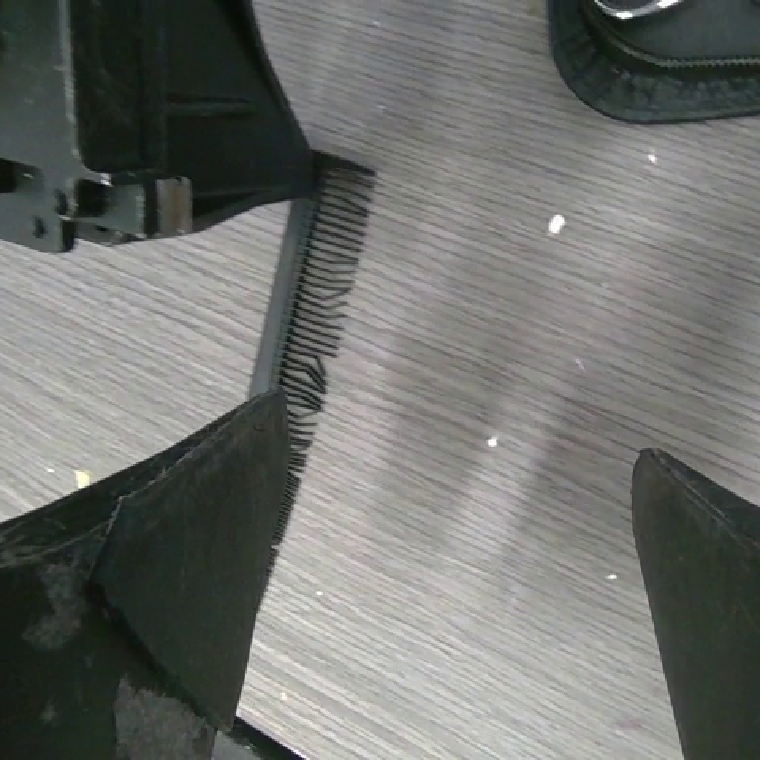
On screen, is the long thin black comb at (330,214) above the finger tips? yes
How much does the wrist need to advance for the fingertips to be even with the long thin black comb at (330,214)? approx. 8.5 cm
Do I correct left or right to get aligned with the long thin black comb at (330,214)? left
